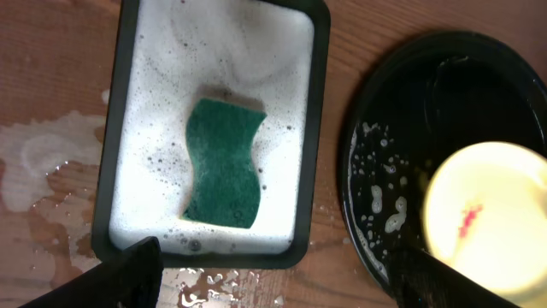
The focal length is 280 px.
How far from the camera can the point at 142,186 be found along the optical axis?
0.254m

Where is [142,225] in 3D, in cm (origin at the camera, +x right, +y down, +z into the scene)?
(-12.2, 6.5, 25.3)

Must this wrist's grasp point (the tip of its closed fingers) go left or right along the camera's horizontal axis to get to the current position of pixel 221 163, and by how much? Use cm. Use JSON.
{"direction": "left", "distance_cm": 4.9}

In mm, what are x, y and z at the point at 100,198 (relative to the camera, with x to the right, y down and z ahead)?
(-152, 39, 239)

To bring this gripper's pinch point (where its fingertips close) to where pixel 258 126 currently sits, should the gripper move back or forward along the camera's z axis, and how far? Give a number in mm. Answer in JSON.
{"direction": "forward", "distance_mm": 178}

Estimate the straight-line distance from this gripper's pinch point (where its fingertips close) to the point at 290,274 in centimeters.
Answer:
23.1

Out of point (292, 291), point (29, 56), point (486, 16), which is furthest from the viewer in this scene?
point (486, 16)

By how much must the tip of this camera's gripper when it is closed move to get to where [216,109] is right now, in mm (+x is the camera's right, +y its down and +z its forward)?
(-53, -75, 160)

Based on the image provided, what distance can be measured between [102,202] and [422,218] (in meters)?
0.331

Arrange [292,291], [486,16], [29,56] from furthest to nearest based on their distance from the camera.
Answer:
[486,16] → [292,291] → [29,56]

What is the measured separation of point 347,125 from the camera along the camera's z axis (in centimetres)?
32.3

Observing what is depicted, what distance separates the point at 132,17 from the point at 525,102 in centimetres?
49.5

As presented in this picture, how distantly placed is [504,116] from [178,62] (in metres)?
0.424

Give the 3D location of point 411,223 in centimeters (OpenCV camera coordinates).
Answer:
(16.6, 8.4, 33.6)

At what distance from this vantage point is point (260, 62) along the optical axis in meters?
0.287

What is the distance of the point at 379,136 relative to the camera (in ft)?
1.068

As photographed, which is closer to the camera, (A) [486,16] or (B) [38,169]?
(B) [38,169]

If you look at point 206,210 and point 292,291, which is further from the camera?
point 292,291

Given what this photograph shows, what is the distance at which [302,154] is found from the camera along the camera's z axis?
0.970 feet

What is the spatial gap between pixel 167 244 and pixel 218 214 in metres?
0.055

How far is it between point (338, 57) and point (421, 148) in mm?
152

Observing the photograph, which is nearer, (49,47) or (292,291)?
(49,47)

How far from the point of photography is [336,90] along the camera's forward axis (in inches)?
12.64

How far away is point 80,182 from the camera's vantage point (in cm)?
25.2

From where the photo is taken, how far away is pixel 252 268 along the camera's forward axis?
0.866ft

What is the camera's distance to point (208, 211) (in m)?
0.256

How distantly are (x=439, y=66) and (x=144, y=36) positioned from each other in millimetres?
341
